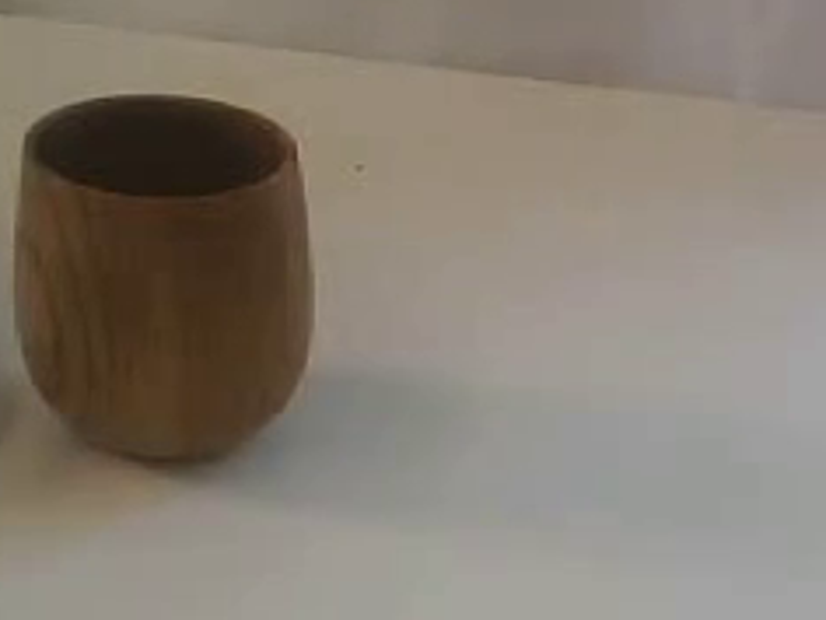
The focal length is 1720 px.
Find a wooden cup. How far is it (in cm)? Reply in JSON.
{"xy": [162, 201], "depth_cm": 40.7}
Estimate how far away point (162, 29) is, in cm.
74.3
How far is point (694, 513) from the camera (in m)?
0.46
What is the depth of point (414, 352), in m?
0.52
